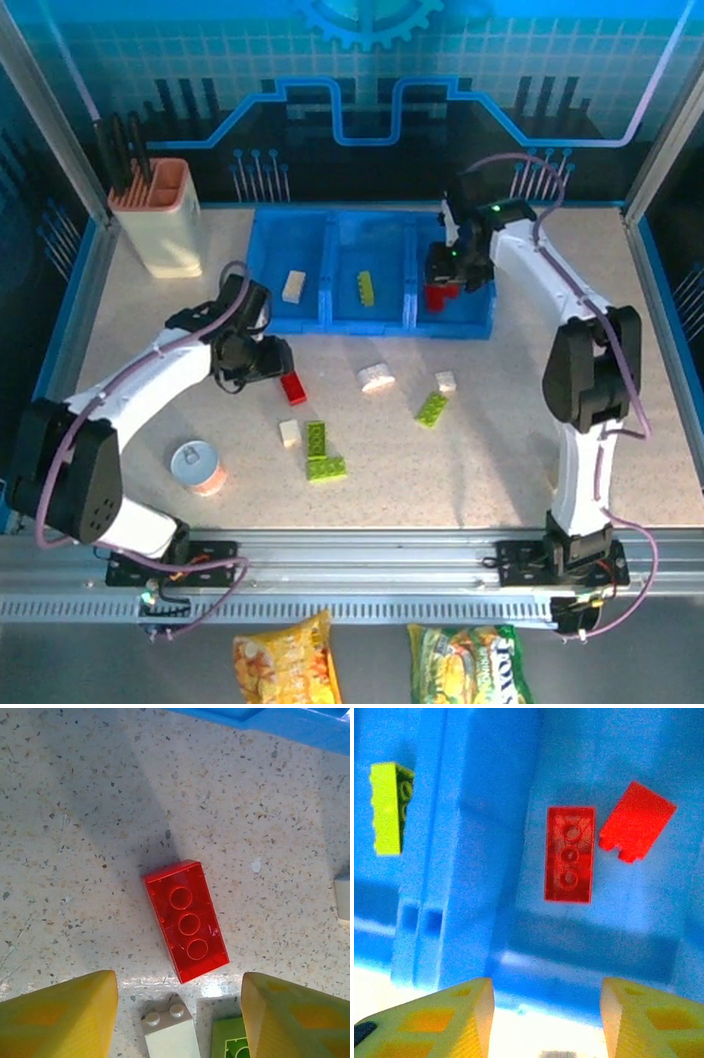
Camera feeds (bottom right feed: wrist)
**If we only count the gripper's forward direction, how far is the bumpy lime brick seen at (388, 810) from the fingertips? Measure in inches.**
5.2 inches

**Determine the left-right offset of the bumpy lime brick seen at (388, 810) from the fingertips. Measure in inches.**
4.3 inches left

